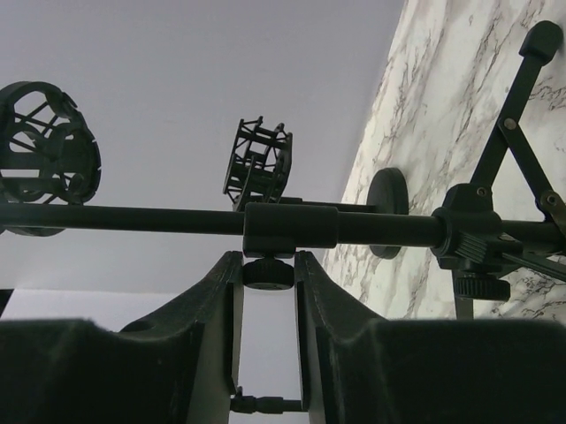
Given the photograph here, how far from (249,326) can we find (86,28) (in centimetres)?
84.6

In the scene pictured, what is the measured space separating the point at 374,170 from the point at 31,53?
0.518 m

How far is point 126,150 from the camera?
63.7 cm

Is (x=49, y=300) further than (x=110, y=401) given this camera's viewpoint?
Yes

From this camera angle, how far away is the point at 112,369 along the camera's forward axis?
4.0 centimetres

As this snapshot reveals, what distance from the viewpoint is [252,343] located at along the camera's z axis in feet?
3.334

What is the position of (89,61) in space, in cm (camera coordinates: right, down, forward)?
(-28.4, -22.2, 49.9)

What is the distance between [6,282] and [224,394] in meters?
1.221

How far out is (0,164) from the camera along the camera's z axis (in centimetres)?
19.1

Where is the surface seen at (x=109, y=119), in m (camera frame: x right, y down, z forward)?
(-0.297, -0.159, 0.581)

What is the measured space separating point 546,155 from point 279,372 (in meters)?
0.927

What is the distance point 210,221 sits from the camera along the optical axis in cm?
15.3

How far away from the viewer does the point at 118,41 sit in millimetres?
475

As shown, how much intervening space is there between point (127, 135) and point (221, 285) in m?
0.591

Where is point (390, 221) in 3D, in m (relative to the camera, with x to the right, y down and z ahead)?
(0.047, 0.003, 0.155)

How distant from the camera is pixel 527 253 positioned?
0.448ft

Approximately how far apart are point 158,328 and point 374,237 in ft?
0.351

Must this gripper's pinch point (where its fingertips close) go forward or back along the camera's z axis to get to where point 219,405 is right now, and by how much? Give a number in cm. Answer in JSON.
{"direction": "back", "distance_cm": 6.5}

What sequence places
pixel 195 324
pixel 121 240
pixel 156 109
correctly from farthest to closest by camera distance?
pixel 121 240, pixel 156 109, pixel 195 324

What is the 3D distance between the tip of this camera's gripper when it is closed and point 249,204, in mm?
25

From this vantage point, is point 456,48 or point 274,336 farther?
point 274,336

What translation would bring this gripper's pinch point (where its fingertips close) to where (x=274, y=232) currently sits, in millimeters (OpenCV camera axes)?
(1, -12, -2)

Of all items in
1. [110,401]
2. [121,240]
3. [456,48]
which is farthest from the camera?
[121,240]

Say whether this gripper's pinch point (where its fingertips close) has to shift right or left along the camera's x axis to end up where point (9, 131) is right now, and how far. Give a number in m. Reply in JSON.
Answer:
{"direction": "left", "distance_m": 0.146}

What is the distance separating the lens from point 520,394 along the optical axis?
0.096ft

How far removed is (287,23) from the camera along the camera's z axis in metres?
0.453

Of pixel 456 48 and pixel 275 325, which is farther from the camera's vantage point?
pixel 275 325
